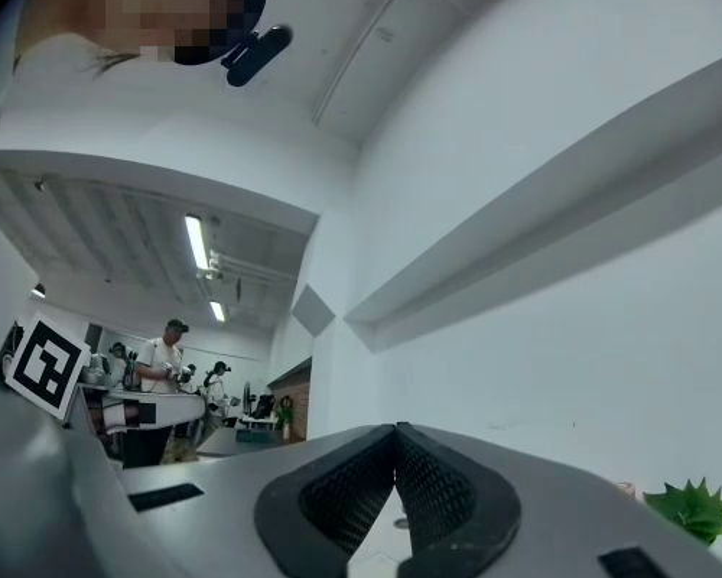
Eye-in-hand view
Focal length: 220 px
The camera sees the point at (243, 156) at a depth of 1.2 metres.
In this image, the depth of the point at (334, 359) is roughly 0.9 metres.
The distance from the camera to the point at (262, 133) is 1.4 metres.
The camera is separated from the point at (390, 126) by 1.2 metres.
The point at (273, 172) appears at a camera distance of 1.3 metres.
